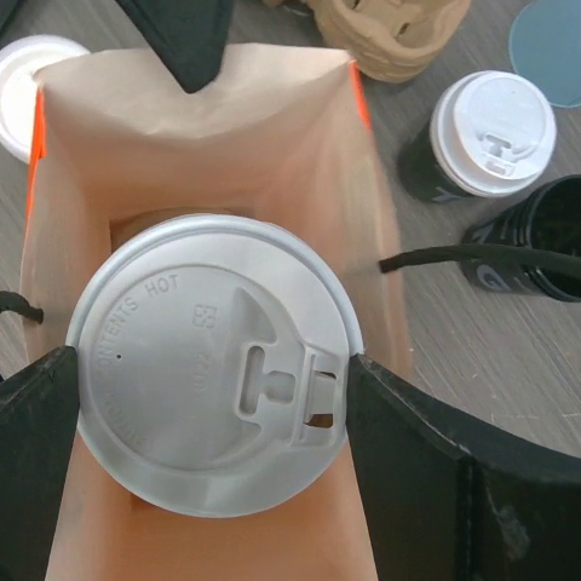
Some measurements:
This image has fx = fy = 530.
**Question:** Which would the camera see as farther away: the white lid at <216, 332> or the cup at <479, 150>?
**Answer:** the cup

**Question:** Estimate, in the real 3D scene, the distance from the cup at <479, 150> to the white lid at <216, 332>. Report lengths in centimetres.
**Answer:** approx. 29.7 cm

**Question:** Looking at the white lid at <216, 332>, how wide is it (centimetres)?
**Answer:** approx. 7.6 cm

